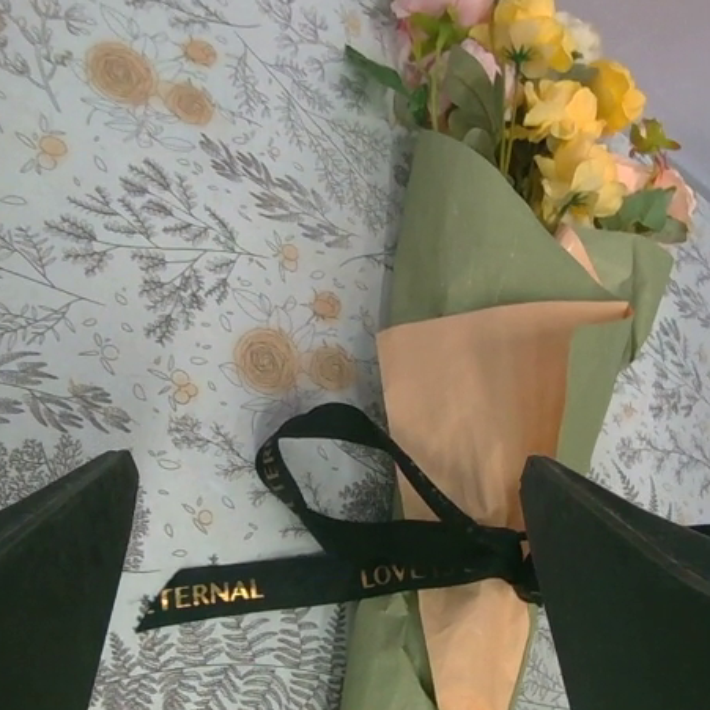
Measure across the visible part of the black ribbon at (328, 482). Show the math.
True span ≈ 10.2 cm
Edge pixels: (323, 405), (337, 601)
Span in pixels = √((337 - 323)² + (601 - 405)²) = 196 px
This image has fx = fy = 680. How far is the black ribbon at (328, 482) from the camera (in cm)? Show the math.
Depth = focal length × true span / span in pixels = 680 × 10.2 / 196 = 35.4 cm
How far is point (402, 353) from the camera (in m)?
0.383
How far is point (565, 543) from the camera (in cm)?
12.2
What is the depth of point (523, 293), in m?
0.411
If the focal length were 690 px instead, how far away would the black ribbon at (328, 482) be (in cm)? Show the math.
Depth = focal length × true span / span in pixels = 690 × 10.2 / 196 = 35.9 cm
